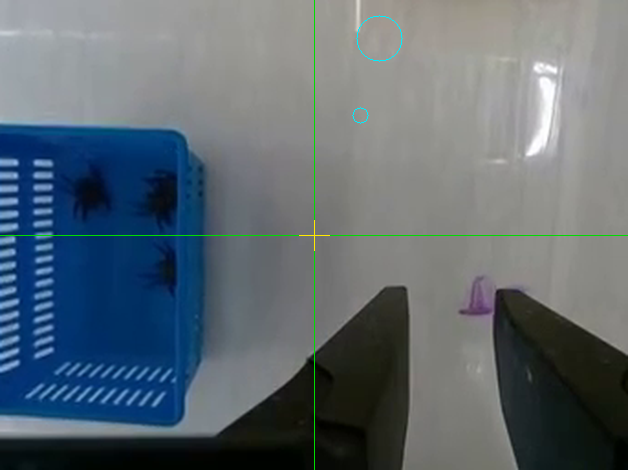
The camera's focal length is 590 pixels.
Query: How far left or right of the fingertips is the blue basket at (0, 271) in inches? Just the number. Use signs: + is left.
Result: 9
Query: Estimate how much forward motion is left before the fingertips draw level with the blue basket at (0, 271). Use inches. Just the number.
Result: 7
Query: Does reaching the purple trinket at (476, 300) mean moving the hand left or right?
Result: right
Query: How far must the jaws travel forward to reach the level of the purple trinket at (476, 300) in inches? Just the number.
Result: 8
